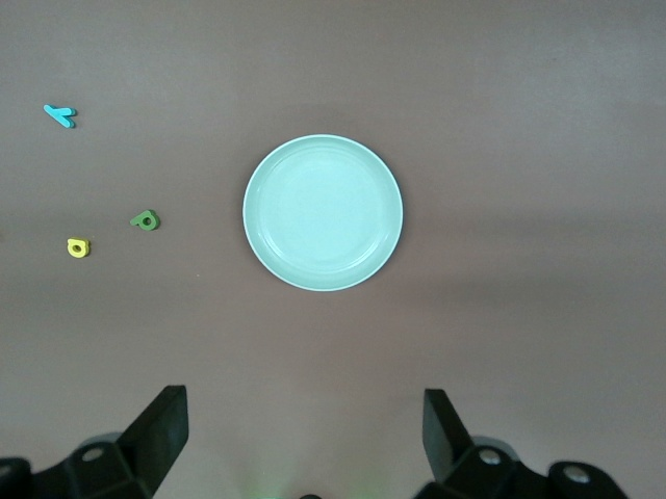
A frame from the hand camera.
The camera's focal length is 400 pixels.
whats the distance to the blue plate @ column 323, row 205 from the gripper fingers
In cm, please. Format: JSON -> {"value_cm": 37.2}
